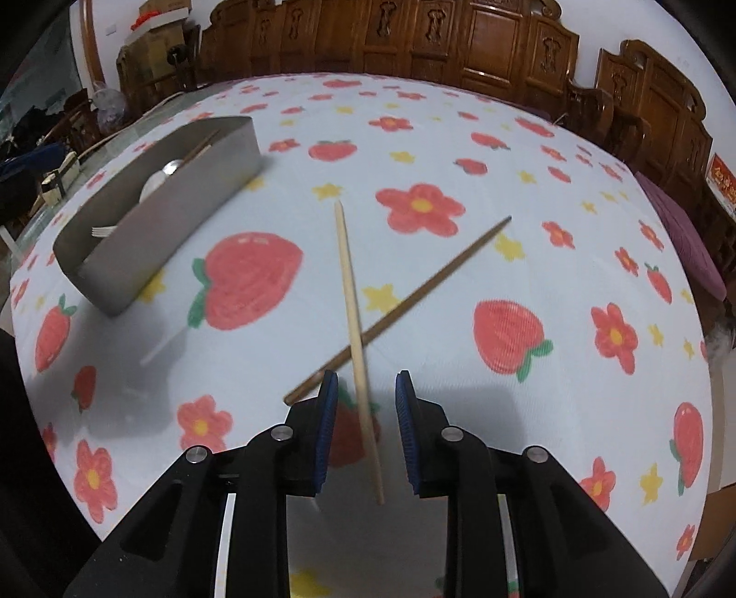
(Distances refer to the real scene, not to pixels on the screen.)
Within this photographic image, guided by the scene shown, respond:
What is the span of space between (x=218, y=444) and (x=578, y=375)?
20.2cm

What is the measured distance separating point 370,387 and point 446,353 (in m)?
0.044

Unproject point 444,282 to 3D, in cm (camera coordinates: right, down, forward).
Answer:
(4.7, -1.7, 16.6)

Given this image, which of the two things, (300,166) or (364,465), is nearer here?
(364,465)

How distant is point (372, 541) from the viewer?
0.093 meters

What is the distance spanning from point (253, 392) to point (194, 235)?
143 mm

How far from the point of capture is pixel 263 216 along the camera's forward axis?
0.199 m

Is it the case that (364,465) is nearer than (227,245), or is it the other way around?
(364,465)

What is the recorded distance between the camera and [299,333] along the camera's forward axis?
14.7cm

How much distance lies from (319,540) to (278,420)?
0.200 ft

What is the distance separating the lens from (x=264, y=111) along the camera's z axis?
35.2 centimetres

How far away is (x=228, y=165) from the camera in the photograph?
0.639 ft

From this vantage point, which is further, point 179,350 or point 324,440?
point 179,350

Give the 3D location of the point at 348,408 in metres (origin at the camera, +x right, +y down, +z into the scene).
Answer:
(-0.008, 0.046, 0.127)

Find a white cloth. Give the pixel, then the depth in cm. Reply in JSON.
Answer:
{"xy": [529, 207], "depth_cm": 21.4}

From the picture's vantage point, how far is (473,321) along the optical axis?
0.152 m

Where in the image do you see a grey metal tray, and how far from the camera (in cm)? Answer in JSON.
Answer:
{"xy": [184, 207], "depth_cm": 17.3}

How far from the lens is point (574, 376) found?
132 millimetres

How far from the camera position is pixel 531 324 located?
0.494ft
